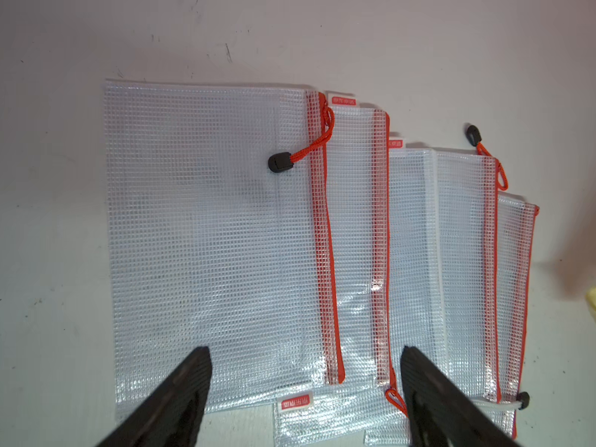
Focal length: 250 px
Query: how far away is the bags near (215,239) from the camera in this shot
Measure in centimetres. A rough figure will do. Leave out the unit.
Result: 21
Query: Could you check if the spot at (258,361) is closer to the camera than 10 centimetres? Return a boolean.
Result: False
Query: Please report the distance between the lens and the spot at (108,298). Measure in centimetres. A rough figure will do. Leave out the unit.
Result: 19
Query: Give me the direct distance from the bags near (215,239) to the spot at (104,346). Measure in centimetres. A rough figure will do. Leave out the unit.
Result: 11
